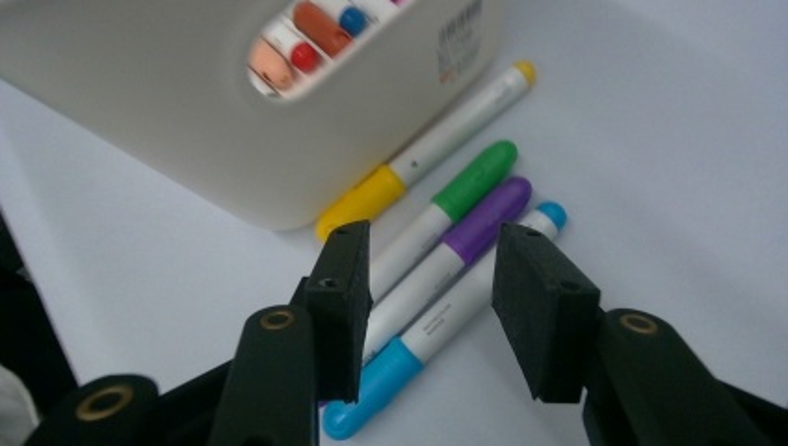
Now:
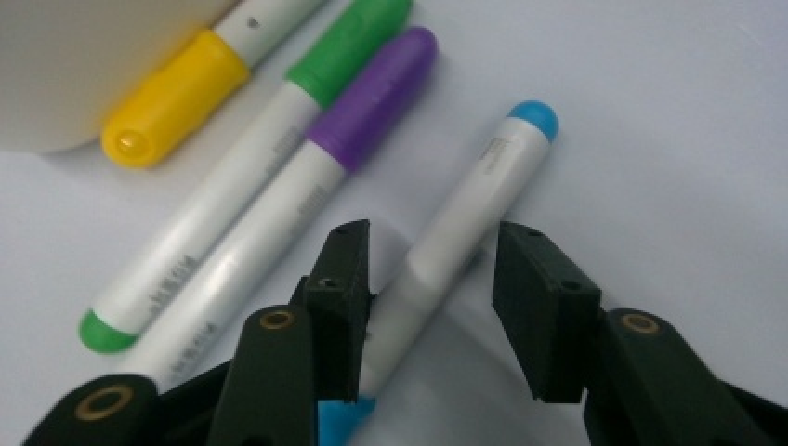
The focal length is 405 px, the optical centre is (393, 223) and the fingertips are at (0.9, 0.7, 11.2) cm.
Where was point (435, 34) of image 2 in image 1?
[531, 183]
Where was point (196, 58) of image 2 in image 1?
[376, 182]
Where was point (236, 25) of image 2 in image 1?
[404, 164]
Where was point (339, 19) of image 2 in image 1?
[467, 168]
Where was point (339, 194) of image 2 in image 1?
[461, 279]
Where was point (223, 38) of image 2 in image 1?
[395, 171]
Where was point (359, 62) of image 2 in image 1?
[479, 196]
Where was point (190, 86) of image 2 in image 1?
[371, 199]
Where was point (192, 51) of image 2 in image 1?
[374, 177]
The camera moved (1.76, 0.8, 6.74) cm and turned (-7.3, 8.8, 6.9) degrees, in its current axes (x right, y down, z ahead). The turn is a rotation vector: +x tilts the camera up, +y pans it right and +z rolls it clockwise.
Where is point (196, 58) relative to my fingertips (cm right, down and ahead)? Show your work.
In image 1: (376, 182)
Lens distortion: small
With the camera's turn undone = (376, 182) rotated by (7.3, -8.8, -6.9) degrees = (304, 134)
Shift in x = 304 - 196 = 108 px
Pixels from centre = 304 - 393 = -89 px
Depth = (focal length * move right - pixels from centre * move ahead) / shift = (405 * 1.76 - (-89) * 6.74) / 108 = (712.8 - (-599.86)) / 108 = 1312.66 / 108 = 12.2 cm
Right of the camera = (x - centre x) * depth / focal length = (196 - 393) * 12.2 / 405 = -5.9 cm
Down from the camera = (y - centre y) * depth / focal length = (58 - 223) * 12.2 / 405 = -5.0 cm
From the fingertips = (right, down, depth) - fingertips = (-5.9, -5.0, 12.2) - (0.9, 0.7, 11.2) = (-6.8, -5.7, 1.0) cm
Between the fingers? no
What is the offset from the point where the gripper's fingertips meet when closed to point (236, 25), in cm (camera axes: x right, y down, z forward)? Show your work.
In image 1: (404, 164)
Lens distortion: small
With the camera's turn undone = (404, 164) rotated by (7.3, -8.8, -6.9) degrees = (330, 112)
Shift in x = 330 - 236 = 94 px
Pixels from centre = 330 - 393 = -63 px
Depth = (focal length * move right - pixels from centre * move ahead) / shift = (405 * 1.76 - (-63) * 6.74) / 94 = (712.8 - (-424.62)) / 94 = 1137.42 / 94 = 12.1 cm
Right of the camera = (x - centre x) * depth / focal length = (236 - 393) * 12.1 / 405 = -4.7 cm
Down from the camera = (y - centre y) * depth / focal length = (25 - 223) * 12.1 / 405 = -5.9 cm
From the fingertips = (right, down, depth) - fingertips = (-4.7, -5.9, 12.1) - (0.9, 0.7, 11.2) = (-5.6, -6.6, 0.9) cm
Between the fingers? no
